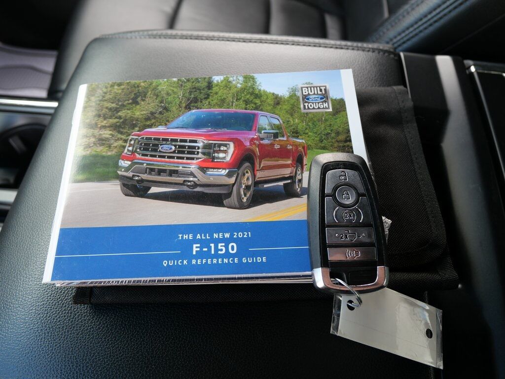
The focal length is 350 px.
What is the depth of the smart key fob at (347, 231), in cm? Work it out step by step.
Opposite edges: (339, 152), (351, 293)
Real size ≈ 8.2 cm
Apparent size = √((351 − 339)² + (293 − 152)²) = 142 px
Depth = focal length × real size / apparent size = 350 × 8.2 / 142 = 20.2 cm
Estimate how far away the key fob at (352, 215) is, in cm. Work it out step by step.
Opposite edges: (341, 152), (351, 293)
Real size ≈ 8.1 cm
Apparent size = √((351 − 341)² + (293 − 152)²) = 141 px
Depth = focal length × real size / apparent size = 350 × 8.1 / 141 = 20.1 cm
